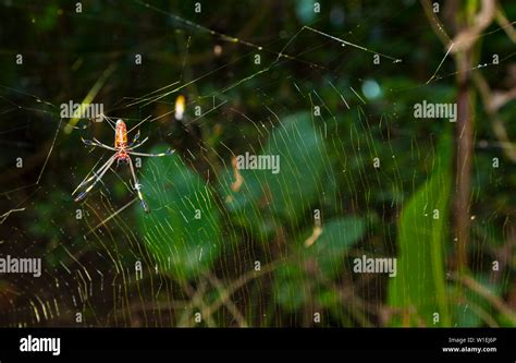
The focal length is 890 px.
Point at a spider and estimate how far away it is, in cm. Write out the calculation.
Position in the image: (118, 157)
Edges: (80, 201), (138, 131)
Size in the image = √((138 - 80)² + (201 - 131)²) = 91 px
Real size ≈ 8.0 cm
Depth = focal length × real size / size in the image = 890 × 8.0 / 91 = 78.2 cm
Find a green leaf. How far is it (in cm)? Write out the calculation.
Position in the image: (424, 247)
Edges: (413, 324), (445, 134)
Size in the image = √((445 - 413)² + (324 - 134)²) = 193 px
Real size ≈ 17.0 cm
Depth = focal length × real size / size in the image = 890 × 17.0 / 193 = 78.4 cm
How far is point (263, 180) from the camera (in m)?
0.789
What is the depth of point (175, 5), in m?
0.791
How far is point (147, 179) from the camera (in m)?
0.790
